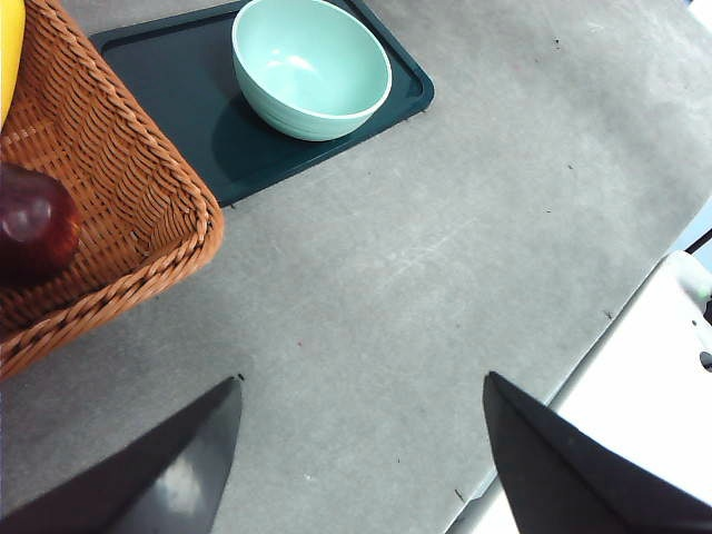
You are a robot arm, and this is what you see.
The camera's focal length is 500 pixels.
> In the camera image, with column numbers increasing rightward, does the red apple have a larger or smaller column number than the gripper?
smaller
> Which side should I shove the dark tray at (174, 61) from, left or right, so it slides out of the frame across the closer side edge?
right
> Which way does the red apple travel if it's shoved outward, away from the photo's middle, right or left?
left
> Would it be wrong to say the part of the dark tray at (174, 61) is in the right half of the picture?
yes
